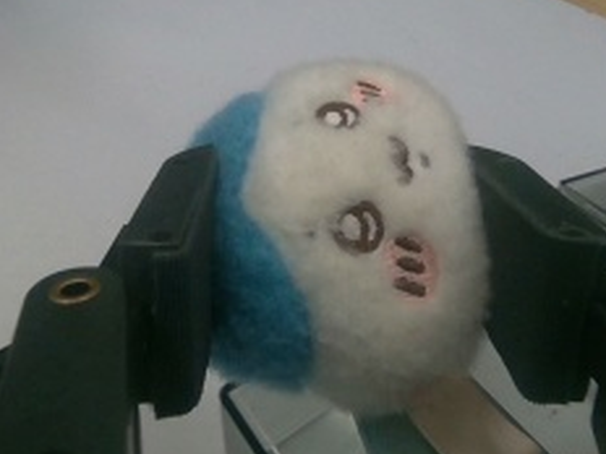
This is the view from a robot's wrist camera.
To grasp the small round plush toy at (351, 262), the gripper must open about 3.8 cm.
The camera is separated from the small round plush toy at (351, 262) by 7.1 cm.
